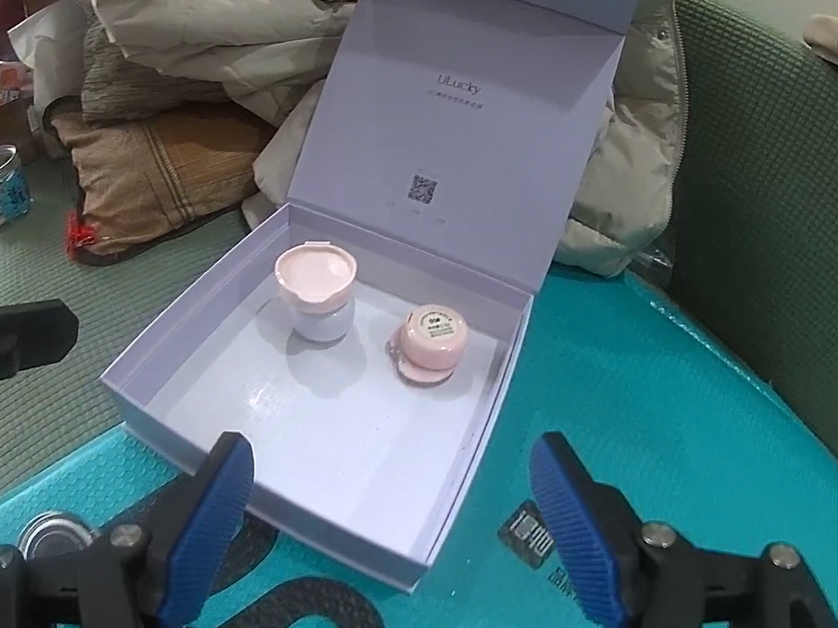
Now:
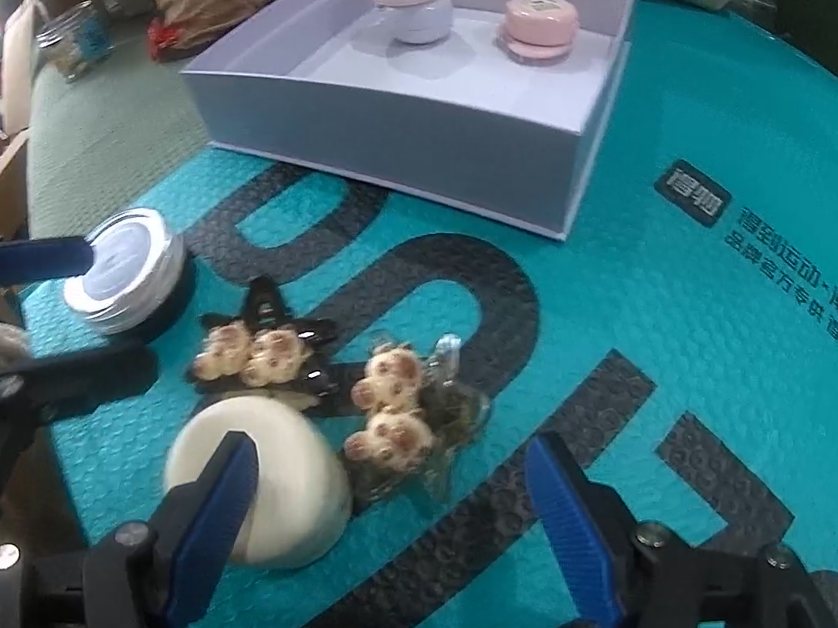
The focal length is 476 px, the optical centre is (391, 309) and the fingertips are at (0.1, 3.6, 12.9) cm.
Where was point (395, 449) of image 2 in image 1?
out of view
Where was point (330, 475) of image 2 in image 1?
out of view
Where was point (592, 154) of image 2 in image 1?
[453, 513]
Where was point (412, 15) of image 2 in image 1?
[314, 322]
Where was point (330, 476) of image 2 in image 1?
out of view
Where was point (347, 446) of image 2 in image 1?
out of view
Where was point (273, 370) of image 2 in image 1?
out of view
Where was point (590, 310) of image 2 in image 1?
out of view
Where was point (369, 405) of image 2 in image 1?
out of view
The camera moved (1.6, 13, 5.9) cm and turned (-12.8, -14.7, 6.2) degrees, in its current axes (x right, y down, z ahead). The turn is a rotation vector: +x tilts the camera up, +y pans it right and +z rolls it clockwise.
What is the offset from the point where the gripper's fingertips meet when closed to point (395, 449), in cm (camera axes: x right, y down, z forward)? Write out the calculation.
In image 1: out of view, so can't triangulate
Depth ≈ 13.2 cm
Right of the camera = (x - centre x) * depth / focal length = (395 - 391) * 13.2 / 476 = 0.1 cm
Down from the camera = (y - centre y) * depth / focal length = (449 - 309) * 13.2 / 476 = 3.9 cm
From the fingertips = (right, down, depth) - fingertips = (0.1, 3.9, 13.2) - (0.1, 3.6, 12.9) = (0.0, 0.3, 0.3) cm
Between the fingers? yes
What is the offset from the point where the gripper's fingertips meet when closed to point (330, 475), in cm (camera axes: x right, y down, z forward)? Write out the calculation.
In image 1: out of view, so can't triangulate
Depth ≈ 13.2 cm
Right of the camera ≈ -1.8 cm
Down from the camera ≈ 4.8 cm
From the fingertips = (right, down, depth) - fingertips = (-1.8, 4.8, 13.2) - (0.1, 3.6, 12.9) = (-1.9, 1.2, 0.3) cm
Between the fingers? maybe
